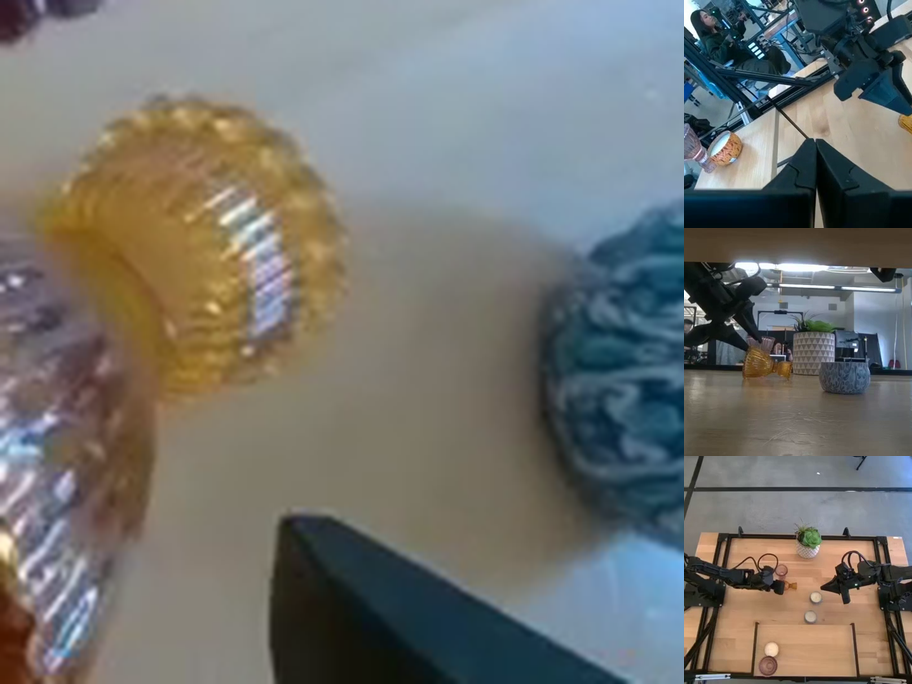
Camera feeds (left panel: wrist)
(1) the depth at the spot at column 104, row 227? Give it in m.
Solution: 0.163 m
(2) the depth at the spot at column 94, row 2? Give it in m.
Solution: 0.095 m
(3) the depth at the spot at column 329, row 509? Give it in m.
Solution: 0.225 m
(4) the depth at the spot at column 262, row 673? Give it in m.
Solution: 0.210 m
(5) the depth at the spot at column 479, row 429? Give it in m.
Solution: 0.255 m
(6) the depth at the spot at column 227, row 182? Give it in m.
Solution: 0.173 m
